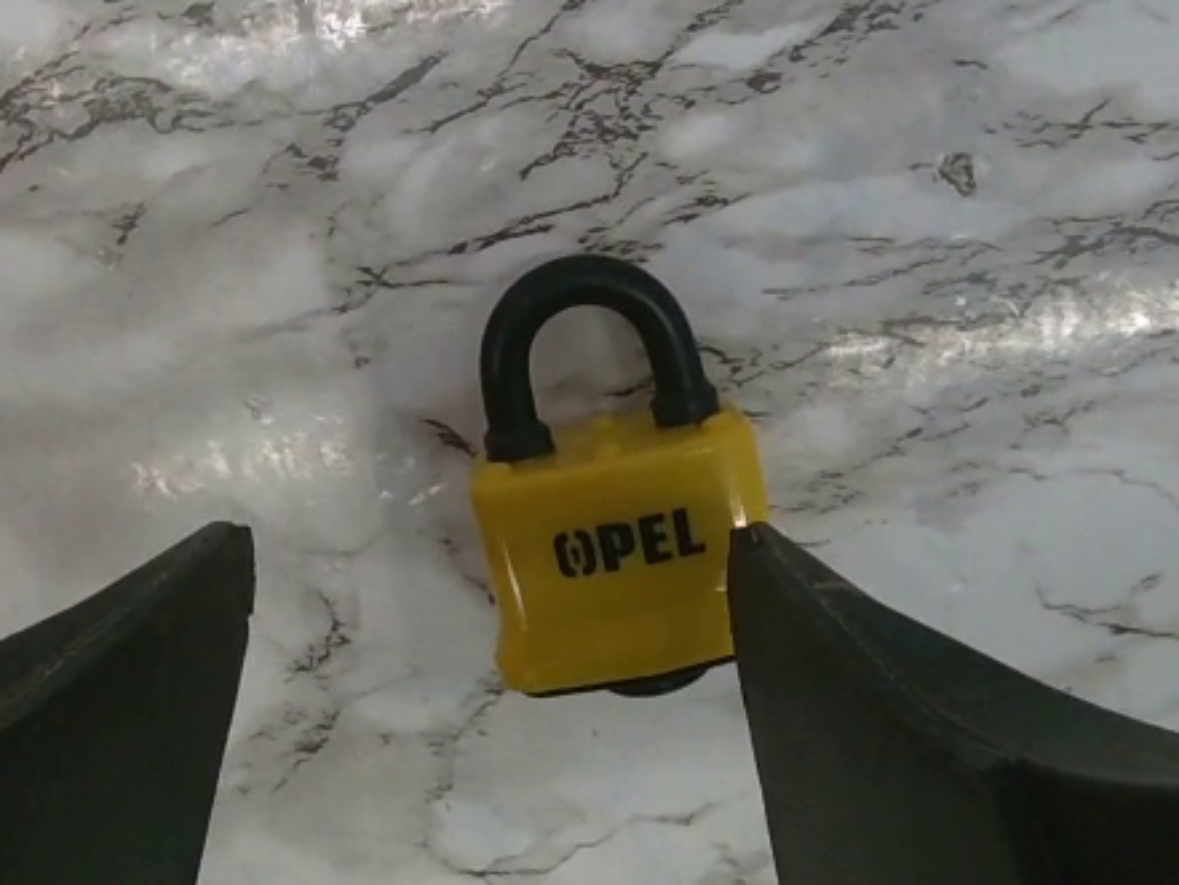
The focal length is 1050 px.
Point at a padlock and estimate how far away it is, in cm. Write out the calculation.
Position in the image: (608, 517)
Edges: (618, 260), (618, 691)
Span in the image = 691 − 260 = 431 px
True span ≈ 6.6 cm
Depth = focal length × true span ÷ span in the image = 1050 × 6.6 ÷ 431 = 16.1 cm
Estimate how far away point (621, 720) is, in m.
0.198
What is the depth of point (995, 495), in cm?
17.6
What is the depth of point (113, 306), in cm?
17.7
